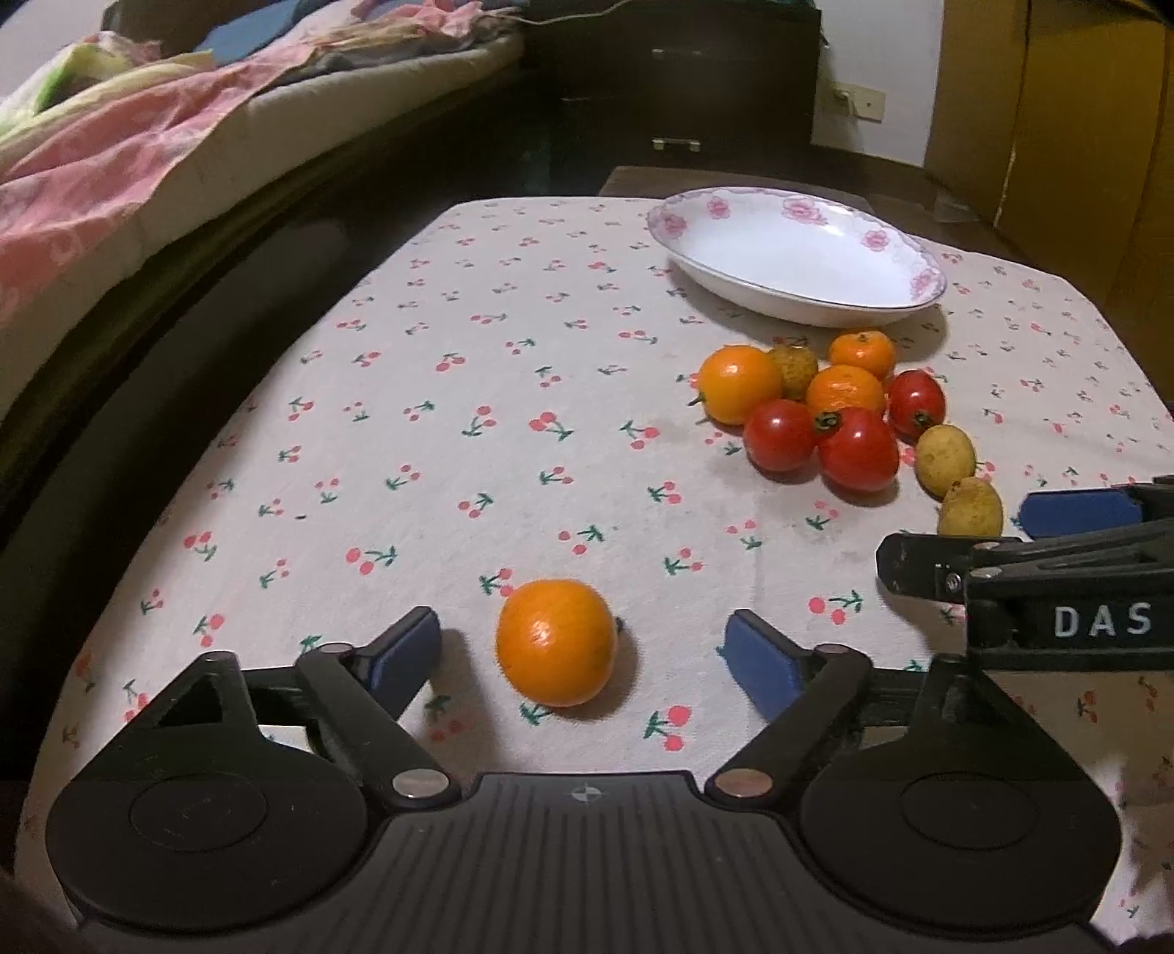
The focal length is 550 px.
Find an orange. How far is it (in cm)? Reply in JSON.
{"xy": [556, 627], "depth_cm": 13.3}
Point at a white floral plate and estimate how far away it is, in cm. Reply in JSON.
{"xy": [808, 260], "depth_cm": 31.9}
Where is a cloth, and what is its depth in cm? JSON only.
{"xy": [486, 422], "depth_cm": 22.7}
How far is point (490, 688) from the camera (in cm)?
15.3
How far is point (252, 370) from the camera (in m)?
0.275
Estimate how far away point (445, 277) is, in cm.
31.9
